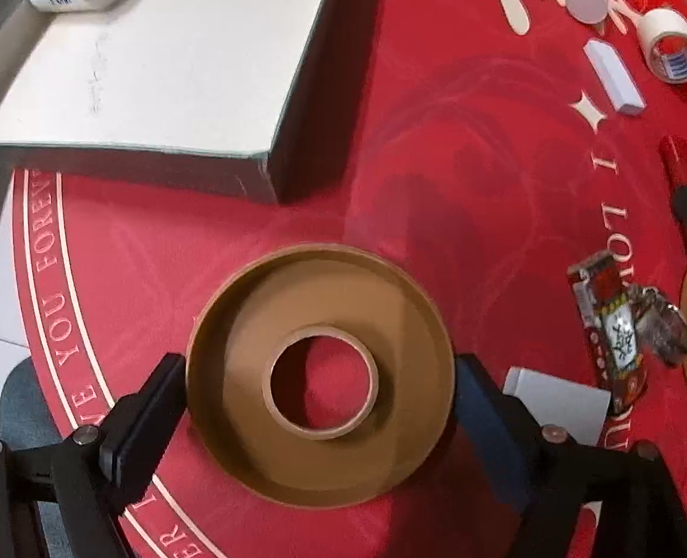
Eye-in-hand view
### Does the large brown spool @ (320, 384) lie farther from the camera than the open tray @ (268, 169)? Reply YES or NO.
YES.

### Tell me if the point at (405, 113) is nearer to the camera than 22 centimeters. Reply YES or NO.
YES.

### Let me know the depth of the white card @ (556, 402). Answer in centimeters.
11.2 centimeters.

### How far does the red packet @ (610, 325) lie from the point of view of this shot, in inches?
4.6 inches.

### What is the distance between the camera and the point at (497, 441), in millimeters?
82 millimeters.

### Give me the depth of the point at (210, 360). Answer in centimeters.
11.0 centimeters.

